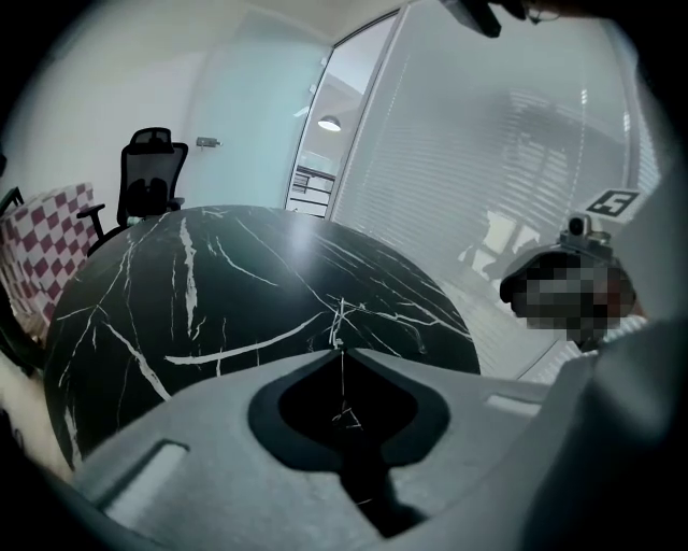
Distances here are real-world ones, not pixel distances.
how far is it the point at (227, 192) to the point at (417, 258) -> I get 1683 mm.
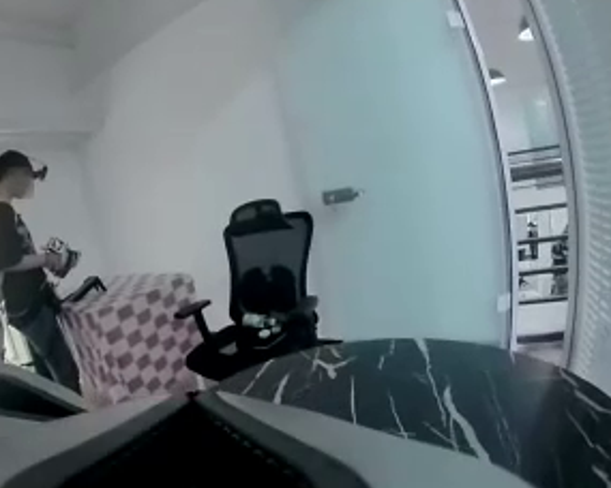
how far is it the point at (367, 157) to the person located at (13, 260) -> I get 1895 mm.
